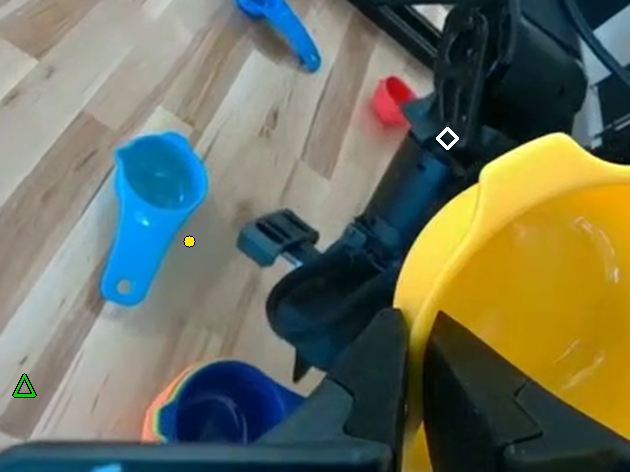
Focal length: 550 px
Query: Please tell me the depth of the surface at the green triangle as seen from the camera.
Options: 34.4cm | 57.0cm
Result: 34.4cm
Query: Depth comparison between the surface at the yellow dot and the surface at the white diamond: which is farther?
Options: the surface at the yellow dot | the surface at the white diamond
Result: the surface at the yellow dot
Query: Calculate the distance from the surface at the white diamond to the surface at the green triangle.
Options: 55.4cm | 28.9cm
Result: 28.9cm
